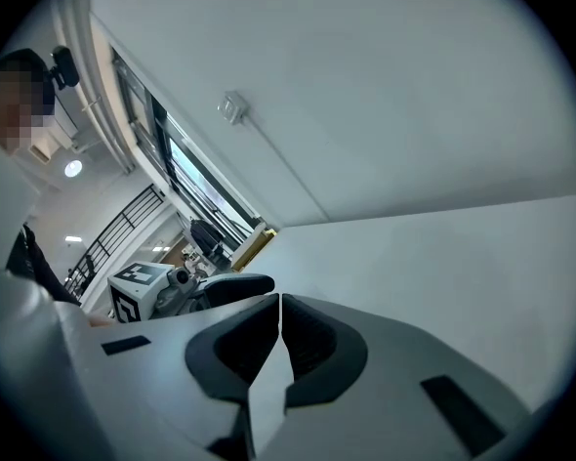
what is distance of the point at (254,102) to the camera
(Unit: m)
~0.347 m.
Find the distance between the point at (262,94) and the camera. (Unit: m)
~0.317 m.
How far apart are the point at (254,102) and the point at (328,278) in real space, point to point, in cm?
~52.4 cm.
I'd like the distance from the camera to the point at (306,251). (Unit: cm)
~46.1 cm.
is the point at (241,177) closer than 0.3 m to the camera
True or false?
False.
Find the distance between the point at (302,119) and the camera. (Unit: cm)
~32.4 cm.
